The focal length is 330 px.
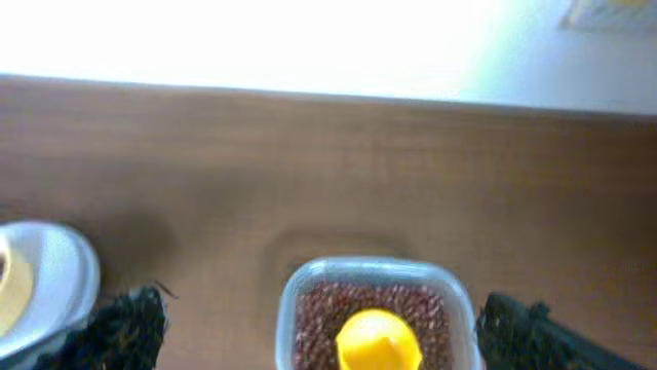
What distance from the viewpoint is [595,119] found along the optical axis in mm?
500

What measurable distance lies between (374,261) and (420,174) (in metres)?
0.183

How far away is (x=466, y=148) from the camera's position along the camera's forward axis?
1.518 ft

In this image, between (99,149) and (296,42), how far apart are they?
0.989 ft

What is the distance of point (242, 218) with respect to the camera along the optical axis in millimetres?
396

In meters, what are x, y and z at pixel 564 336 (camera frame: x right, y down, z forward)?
(0.048, 0.031, 0.067)

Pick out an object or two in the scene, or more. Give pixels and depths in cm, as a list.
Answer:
- tub (293,307): 28.0 cm

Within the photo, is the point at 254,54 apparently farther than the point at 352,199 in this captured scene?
Yes

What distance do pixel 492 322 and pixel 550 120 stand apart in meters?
0.517

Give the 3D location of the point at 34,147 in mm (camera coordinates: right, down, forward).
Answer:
(-393, -50, 445)

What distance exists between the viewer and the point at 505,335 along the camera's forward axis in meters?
0.083

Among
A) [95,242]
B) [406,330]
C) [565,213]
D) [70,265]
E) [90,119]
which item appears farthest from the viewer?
[90,119]

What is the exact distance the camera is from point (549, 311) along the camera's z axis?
343mm

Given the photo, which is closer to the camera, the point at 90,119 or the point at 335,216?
the point at 335,216

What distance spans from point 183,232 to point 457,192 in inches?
13.29

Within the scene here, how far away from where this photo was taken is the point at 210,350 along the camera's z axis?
0.319m

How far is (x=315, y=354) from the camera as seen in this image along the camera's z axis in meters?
0.282

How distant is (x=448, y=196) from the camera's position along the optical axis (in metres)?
0.419
